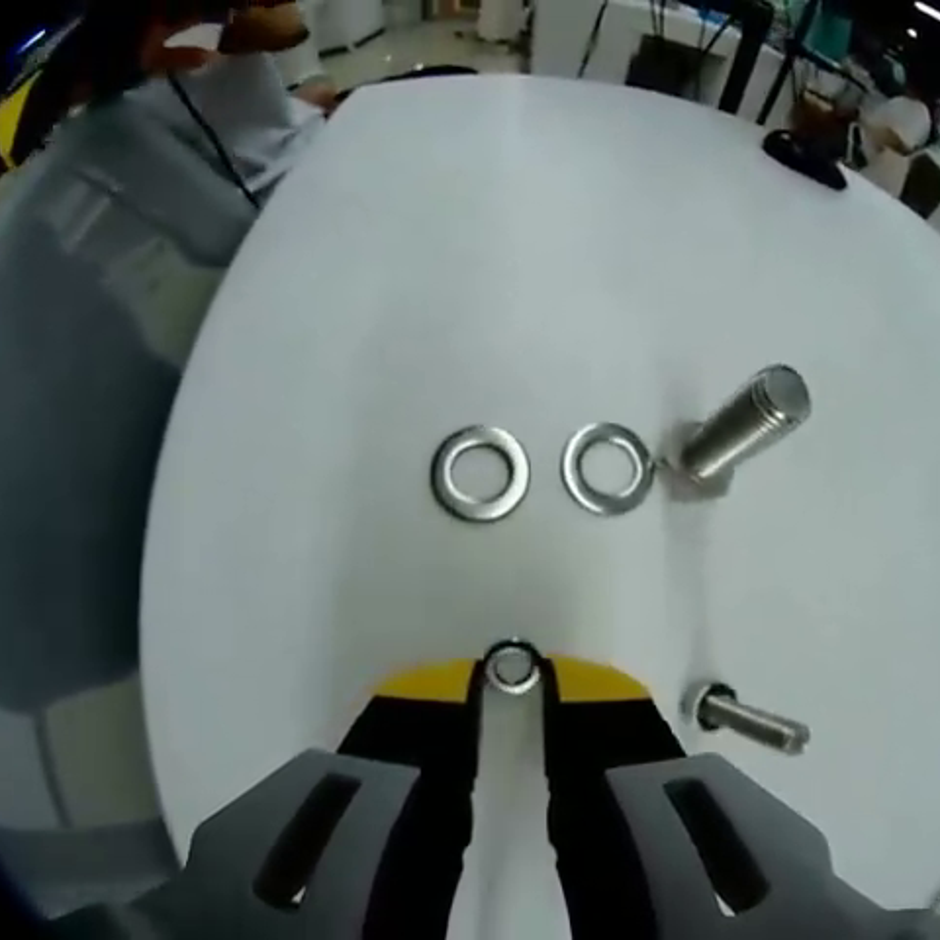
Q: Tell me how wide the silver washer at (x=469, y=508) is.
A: Maybe 0.036 metres.
